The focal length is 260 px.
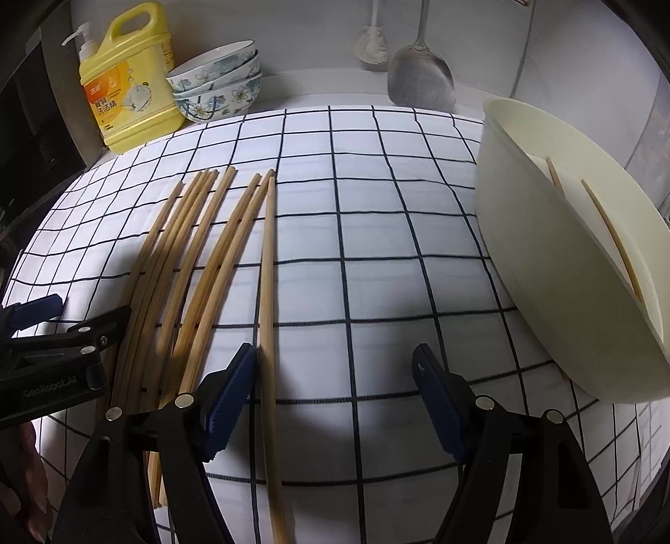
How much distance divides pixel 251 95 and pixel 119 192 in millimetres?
190

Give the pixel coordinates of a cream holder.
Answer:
(568, 251)

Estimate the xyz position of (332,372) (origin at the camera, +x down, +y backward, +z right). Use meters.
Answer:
(0.046, -0.115, -0.001)

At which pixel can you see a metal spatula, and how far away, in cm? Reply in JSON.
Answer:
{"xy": [420, 77], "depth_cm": 24.9}

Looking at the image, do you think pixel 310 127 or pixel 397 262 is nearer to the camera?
pixel 397 262

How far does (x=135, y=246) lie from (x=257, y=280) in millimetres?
115

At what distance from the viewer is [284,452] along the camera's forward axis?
0.093m

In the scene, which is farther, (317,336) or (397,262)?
(397,262)

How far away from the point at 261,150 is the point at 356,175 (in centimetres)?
9.7

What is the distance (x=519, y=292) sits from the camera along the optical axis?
121 mm

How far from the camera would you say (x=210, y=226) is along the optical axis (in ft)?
0.552

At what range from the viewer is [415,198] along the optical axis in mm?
184

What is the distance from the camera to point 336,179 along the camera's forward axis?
19.5 cm

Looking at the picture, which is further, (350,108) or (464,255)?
(350,108)

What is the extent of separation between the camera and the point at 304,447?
0.312 ft

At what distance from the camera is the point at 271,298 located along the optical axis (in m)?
0.137

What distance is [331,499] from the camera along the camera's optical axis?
3.18 inches

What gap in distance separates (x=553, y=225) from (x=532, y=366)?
3.25 inches

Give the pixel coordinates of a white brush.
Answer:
[374, 43]

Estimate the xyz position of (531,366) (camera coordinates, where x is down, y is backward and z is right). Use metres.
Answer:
(0.052, -0.113, 0.114)
